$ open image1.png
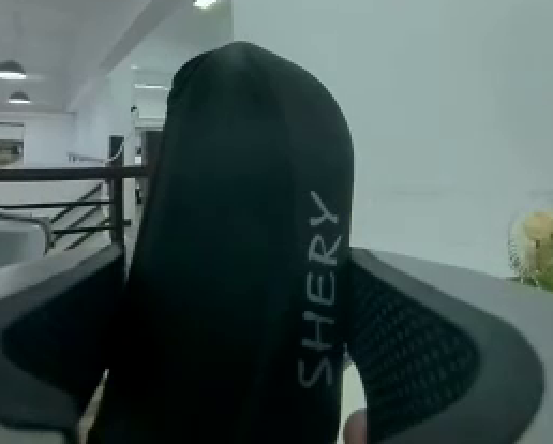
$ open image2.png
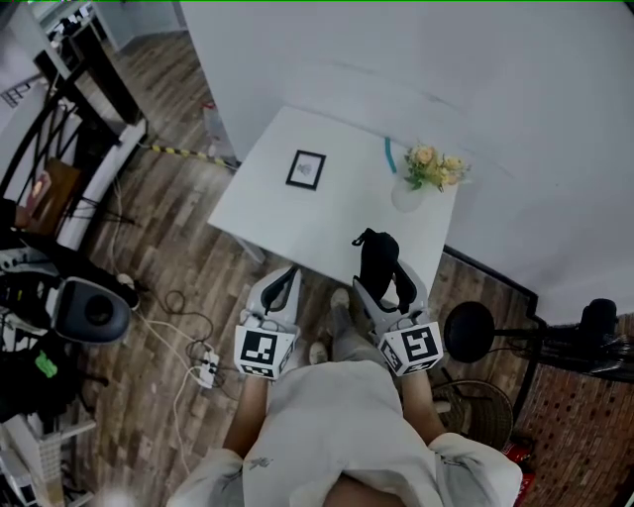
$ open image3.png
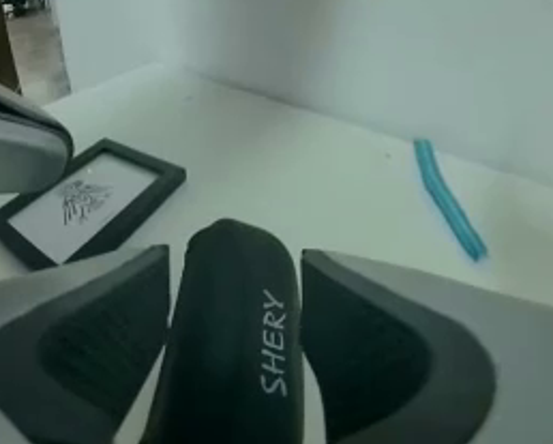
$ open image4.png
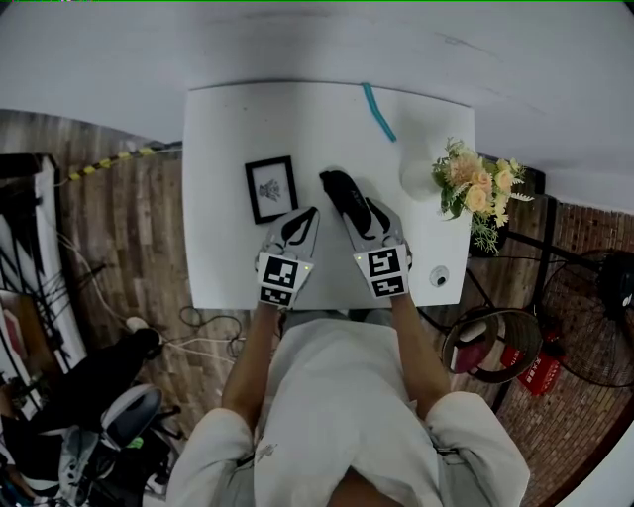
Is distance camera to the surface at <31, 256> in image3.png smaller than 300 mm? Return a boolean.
true
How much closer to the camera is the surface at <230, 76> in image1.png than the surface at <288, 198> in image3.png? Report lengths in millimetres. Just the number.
191
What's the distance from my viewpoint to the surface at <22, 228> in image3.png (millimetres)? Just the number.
221
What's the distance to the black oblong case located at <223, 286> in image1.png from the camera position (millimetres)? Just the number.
97
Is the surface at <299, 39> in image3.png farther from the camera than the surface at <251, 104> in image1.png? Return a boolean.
true
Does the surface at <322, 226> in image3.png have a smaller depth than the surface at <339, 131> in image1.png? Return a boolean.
false
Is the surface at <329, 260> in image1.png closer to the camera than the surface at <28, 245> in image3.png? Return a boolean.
true
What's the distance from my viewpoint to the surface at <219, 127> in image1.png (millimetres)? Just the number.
99
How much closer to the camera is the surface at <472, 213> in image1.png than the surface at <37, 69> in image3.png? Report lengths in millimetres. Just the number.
1688
